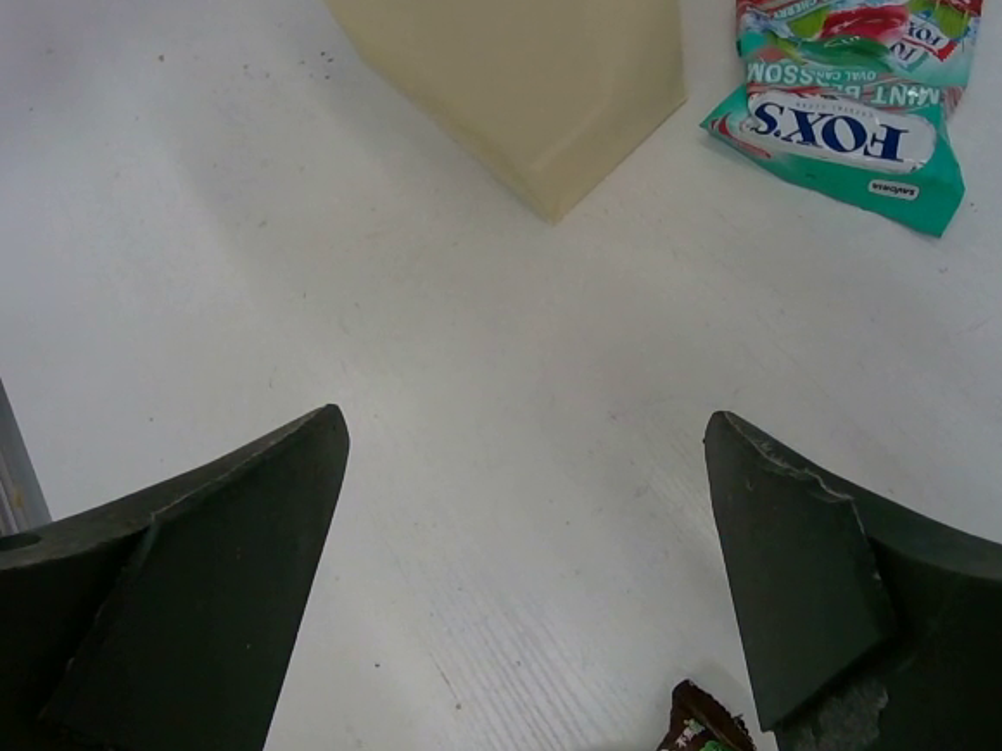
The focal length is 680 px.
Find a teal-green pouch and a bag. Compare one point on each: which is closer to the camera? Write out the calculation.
Teal-green pouch: pixel (854, 40), depth ≈ 36.2 cm
Bag: pixel (531, 38), depth ≈ 29.3 cm
Compare the depths: 29.3 < 36.2
Closer to the camera: bag
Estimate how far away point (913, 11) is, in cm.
35.4
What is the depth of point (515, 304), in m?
0.38
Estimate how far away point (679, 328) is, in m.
0.35
